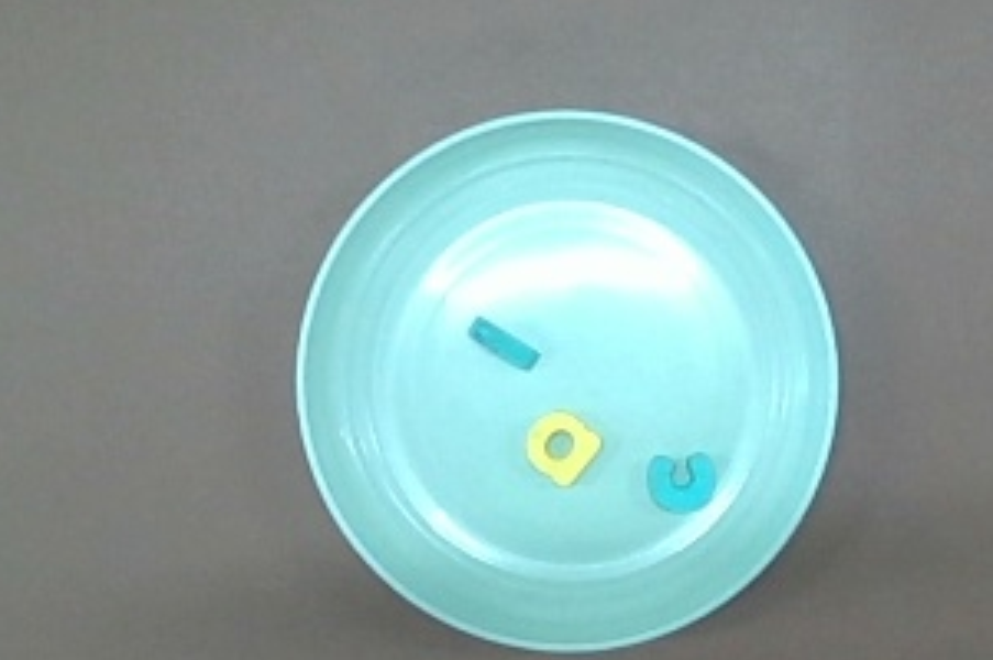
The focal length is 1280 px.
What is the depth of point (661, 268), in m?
0.481
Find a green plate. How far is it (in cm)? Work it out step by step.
Location: (562, 285)
Opposite edges: (298, 381), (836, 381)
Span in pixels = 836 - 298 = 538 px
Actual span ≈ 19.7 cm
Depth = focal length · actual span / span in pixels = 1280 · 19.7 / 538 = 46.9 cm
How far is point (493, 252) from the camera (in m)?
0.480
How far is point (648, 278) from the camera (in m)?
0.482
